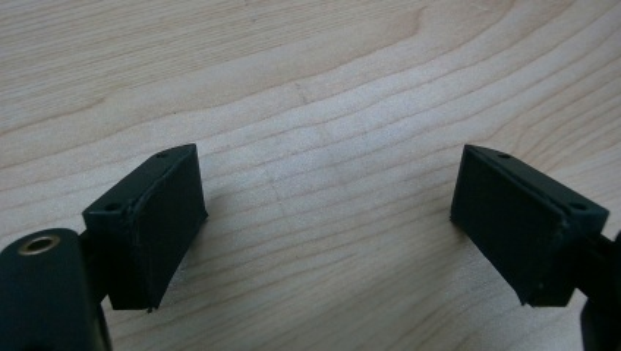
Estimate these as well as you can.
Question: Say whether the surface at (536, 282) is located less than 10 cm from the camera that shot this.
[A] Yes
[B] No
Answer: A

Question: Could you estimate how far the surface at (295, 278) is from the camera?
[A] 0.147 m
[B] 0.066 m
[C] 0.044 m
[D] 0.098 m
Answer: D

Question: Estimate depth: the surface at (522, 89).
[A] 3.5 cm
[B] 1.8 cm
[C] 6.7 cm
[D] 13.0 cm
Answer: D

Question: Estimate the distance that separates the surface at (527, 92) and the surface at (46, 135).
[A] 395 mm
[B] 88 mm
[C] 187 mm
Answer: C

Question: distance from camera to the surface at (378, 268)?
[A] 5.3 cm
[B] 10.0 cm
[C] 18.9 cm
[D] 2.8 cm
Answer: B

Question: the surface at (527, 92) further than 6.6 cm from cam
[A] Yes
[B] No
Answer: A

